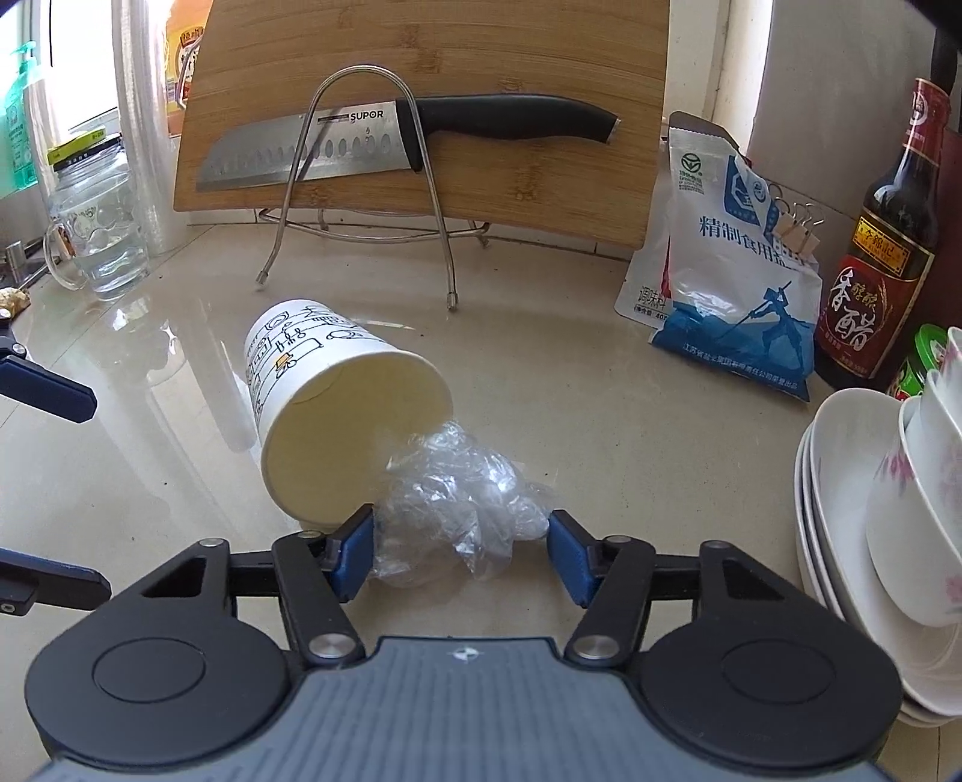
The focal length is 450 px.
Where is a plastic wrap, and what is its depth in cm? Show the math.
Pixel: (456, 500)
Edges: (389, 481), (508, 564)
Size in the image = sqrt((508 - 389)**2 + (564 - 481)**2) = 145 px
Actual size ~ 4.4 cm
Depth = focal length * actual size / size in the image = 450 * 4.4 / 145 = 13.7 cm
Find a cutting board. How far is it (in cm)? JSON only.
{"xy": [265, 55], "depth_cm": 22.1}
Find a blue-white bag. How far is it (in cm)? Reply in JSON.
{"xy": [746, 297], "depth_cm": 22.0}
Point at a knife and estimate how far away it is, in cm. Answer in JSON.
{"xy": [372, 136], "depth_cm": 23.3}
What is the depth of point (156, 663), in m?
0.043
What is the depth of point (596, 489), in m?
0.184
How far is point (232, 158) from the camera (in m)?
0.252
